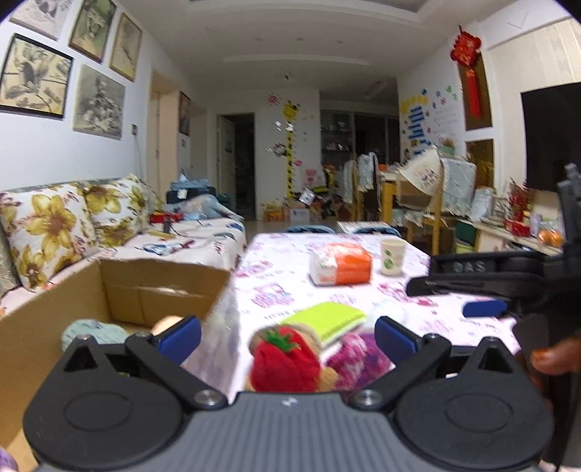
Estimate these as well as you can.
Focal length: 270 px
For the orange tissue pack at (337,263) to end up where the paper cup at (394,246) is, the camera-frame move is 12.1 centimetres right, 3.0 centimetres up and 3.9 centimetres forward.
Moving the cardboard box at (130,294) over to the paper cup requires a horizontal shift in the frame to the right.
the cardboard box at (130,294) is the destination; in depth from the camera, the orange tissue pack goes closer
